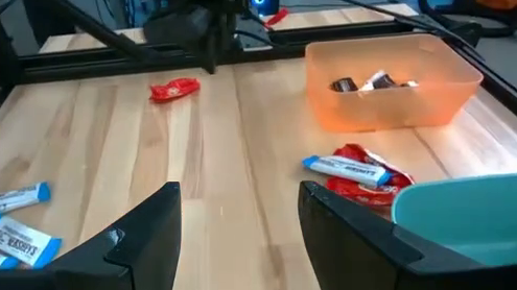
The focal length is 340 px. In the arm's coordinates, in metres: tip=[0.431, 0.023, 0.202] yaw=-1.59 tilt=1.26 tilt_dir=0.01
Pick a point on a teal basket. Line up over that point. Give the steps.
Teal basket: pixel (484, 215)
Going straight down, the gripper lands: below the image
Gap right in the image ≈ 0.200 m
Gap up in the image ≈ 0.110 m
Image right, in the arm's axes = (cos(yaw), sin(yaw)) = (cos(-1.59), sin(-1.59)) = (-0.019, -1.000)
Image up, in the arm's axes = (-sin(yaw), cos(yaw)) = (1.000, -0.019)
Move = gap right × image right + gap up × image up = 0.200 × (-0.019, -1.000) + 0.110 × (1.000, -0.019) = (0.106, -0.202) m
Goal = tip + move = (0.431, 0.023) + (0.106, -0.202) = (0.537, -0.179) m
Length of the move = √(0.106² + (-0.202)²) = 0.228 m
Already lined up (within 0.02 m)? 0.228 ≥ 0.02, so no
